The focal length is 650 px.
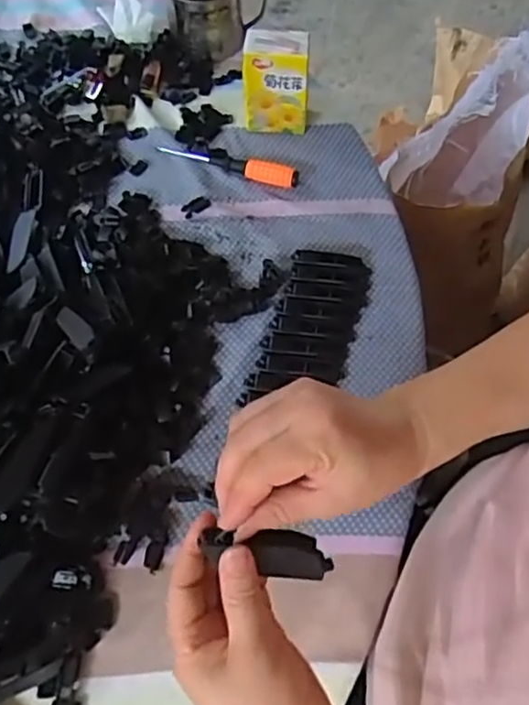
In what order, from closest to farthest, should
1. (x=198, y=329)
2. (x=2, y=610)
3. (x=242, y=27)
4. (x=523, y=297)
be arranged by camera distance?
1. (x=2, y=610)
2. (x=198, y=329)
3. (x=242, y=27)
4. (x=523, y=297)

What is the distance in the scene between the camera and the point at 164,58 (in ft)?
2.434

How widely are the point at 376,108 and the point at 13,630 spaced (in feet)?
5.622

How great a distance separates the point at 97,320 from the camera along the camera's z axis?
546 millimetres

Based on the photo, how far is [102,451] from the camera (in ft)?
1.750

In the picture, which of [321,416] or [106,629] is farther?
[106,629]

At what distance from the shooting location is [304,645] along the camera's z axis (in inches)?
20.52

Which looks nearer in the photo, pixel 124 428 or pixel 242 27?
pixel 124 428

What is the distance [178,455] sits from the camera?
55.9 cm

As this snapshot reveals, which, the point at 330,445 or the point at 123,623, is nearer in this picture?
the point at 330,445

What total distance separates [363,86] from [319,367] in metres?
1.531

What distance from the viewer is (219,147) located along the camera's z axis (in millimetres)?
697

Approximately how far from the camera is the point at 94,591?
0.526 meters

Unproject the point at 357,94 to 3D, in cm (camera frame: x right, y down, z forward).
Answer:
(27.9, -77.1, 185.4)

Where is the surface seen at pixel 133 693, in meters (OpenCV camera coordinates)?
(-0.091, 0.233, 0.505)

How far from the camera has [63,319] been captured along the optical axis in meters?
0.556

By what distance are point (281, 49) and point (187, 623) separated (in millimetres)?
499

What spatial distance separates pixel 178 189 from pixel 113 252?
10.8 centimetres

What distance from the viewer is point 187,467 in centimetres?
55.7

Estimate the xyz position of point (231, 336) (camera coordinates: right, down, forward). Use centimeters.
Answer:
(-3.0, -1.7, 60.4)

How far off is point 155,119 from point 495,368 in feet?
1.615

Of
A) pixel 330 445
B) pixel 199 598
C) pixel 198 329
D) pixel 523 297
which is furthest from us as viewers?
pixel 523 297

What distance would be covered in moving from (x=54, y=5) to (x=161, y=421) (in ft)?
1.901
